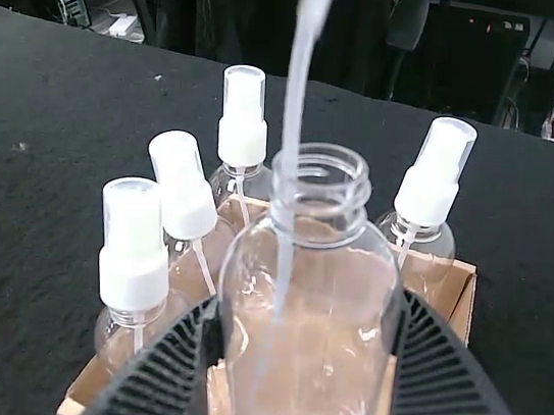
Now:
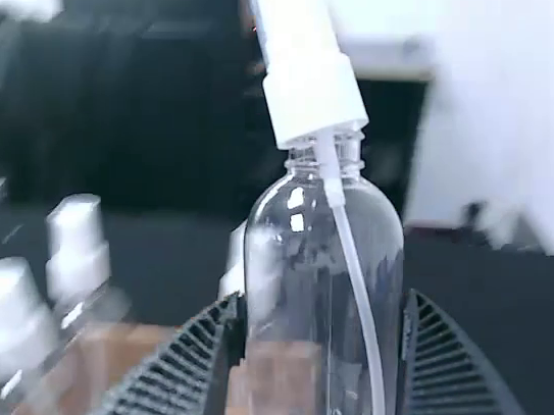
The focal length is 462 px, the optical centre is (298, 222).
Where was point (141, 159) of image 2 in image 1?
[285, 5]
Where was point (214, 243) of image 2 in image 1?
[357, 122]
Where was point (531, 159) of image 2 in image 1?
out of view
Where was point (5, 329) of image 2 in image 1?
[173, 202]
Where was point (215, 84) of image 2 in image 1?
out of view
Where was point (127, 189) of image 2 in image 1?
[265, 37]
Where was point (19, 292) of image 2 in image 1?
[190, 165]
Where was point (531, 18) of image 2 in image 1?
out of view
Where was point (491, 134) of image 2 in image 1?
out of view
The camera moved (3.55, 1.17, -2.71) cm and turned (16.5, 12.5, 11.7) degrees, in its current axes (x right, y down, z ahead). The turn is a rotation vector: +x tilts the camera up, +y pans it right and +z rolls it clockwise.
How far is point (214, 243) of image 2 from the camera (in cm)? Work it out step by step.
Match in image 1: (357, 122)
Lens distortion: small
Corrected for the turn = (357, 122) rotated by (-16.5, -12.5, -11.7) degrees = (248, 257)
Disparity in x = 248 - 214 = 34 px
Pixels from centre = 248 - 298 = -50 px
Depth = (focal length * move right - pixels from centre * move ahead) / disparity = (462 * 3.55 - (-50) * (-2.71)) / 34 = (1640.1 - 135.5) / 34 = 1504.6 / 34 = 44.3 cm
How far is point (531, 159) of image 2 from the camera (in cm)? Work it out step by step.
Match in image 1: out of view, so can't triangulate
Estimated depth ~ 109.4 cm
